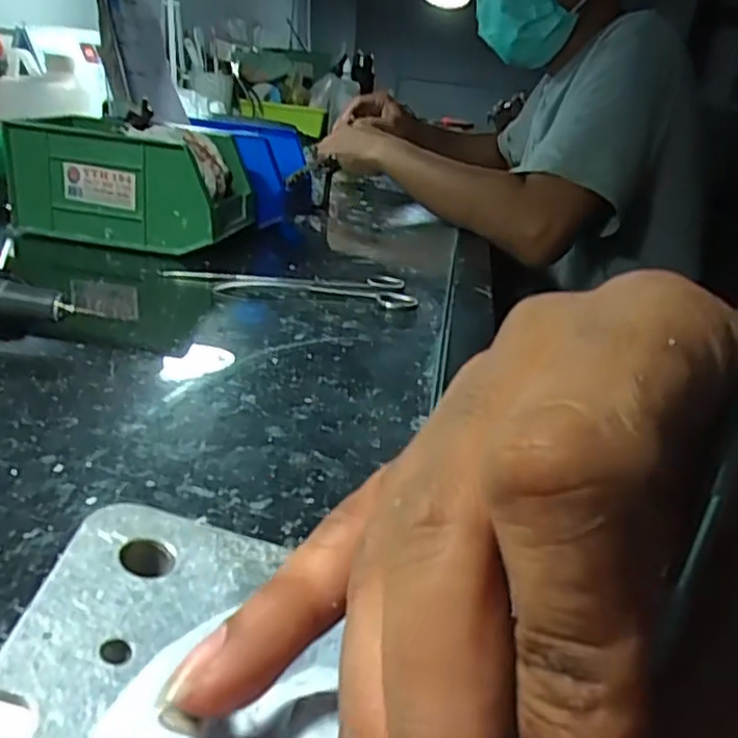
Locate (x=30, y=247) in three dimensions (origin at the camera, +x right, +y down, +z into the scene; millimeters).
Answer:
(-267, -96, 556)

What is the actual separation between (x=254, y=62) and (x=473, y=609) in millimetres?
1650

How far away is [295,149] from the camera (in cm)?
68.7

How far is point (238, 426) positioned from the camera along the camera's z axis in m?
0.308

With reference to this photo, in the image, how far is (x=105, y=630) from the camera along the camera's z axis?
124 mm

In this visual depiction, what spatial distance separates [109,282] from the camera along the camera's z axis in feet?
1.837

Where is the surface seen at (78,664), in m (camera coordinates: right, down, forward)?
(-0.047, 0.048, 0.117)

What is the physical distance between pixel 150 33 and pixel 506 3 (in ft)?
1.403

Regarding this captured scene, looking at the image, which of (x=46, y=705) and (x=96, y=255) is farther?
(x=96, y=255)

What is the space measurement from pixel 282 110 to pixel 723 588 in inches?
63.33

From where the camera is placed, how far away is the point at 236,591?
0.466 ft

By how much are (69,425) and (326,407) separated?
0.111m

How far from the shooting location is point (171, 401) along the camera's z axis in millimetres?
322

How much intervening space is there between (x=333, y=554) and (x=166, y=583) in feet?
0.116

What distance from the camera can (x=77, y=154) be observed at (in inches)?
20.85

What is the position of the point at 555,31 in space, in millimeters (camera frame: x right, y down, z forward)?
(225, -407, 833)

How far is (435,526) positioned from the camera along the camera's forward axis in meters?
0.097

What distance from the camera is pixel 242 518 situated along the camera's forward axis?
247 millimetres

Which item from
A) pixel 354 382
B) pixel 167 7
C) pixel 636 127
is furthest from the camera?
pixel 167 7

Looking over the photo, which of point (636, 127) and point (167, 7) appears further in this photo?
point (167, 7)

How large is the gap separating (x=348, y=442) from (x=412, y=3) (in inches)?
98.22

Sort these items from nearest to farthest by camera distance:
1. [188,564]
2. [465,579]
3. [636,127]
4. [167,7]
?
1. [465,579]
2. [188,564]
3. [636,127]
4. [167,7]
